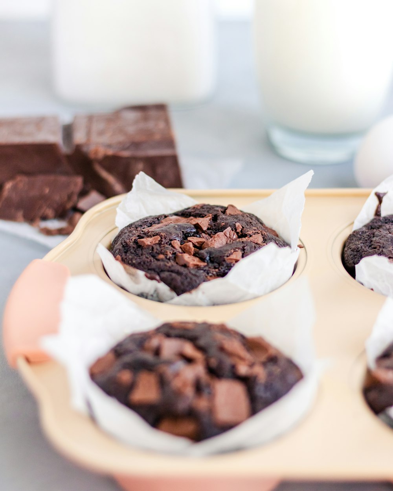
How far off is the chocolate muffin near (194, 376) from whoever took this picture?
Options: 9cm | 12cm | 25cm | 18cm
25cm
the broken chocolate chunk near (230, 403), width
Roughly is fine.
1cm
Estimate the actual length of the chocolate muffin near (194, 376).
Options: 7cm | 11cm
7cm
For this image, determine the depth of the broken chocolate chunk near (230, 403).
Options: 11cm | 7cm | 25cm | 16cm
25cm
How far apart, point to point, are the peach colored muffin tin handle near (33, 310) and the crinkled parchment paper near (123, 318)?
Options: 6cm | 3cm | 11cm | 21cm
3cm
